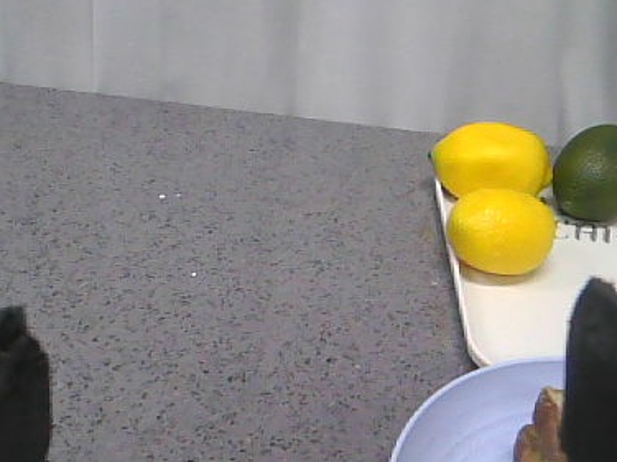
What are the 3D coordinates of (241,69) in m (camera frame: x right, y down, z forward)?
(-0.062, -0.148, 0.735)

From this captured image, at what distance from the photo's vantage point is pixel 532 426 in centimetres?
38.4

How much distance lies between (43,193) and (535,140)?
0.36m

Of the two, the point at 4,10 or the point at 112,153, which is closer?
the point at 112,153

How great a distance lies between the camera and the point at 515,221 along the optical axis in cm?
50.5

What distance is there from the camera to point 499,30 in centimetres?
70.2

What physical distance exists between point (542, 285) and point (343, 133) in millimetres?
262

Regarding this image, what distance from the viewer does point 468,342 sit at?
453mm

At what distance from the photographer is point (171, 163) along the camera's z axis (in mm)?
643

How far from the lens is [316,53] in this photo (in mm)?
729

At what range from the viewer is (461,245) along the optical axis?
0.52 metres

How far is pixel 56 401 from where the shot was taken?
1.323 ft

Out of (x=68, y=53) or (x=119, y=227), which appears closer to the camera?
(x=119, y=227)

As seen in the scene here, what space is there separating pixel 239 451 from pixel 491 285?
0.21m

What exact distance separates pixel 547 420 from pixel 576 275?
7.88 inches

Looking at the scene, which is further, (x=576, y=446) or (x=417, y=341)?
(x=417, y=341)

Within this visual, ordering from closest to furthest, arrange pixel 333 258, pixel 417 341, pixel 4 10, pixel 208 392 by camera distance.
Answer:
pixel 208 392 < pixel 417 341 < pixel 333 258 < pixel 4 10

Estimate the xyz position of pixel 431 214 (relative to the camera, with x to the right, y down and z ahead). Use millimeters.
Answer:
(93, -12, 605)

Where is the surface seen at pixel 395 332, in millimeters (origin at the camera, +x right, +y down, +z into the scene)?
(51, 60, 476)

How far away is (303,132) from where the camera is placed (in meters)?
0.72

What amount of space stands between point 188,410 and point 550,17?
1.577 ft

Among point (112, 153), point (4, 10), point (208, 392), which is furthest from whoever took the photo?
point (4, 10)

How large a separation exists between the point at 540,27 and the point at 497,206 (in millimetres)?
263
